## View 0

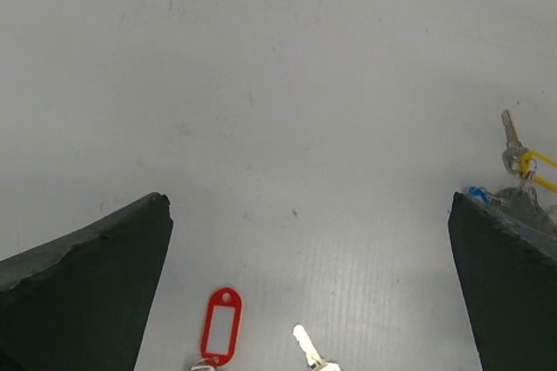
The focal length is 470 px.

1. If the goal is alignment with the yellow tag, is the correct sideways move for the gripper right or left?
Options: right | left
right
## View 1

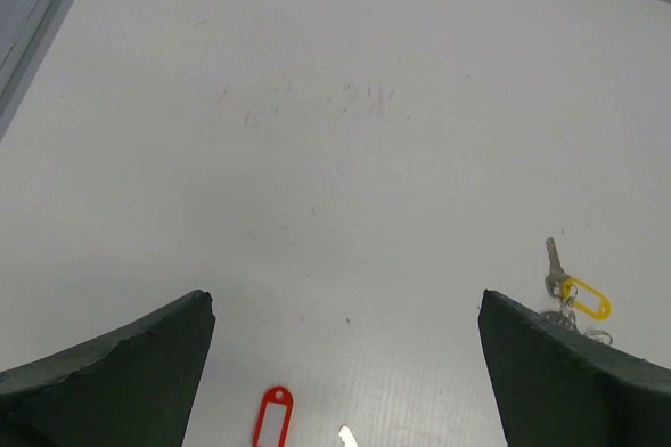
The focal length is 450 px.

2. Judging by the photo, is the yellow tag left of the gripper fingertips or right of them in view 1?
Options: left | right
right
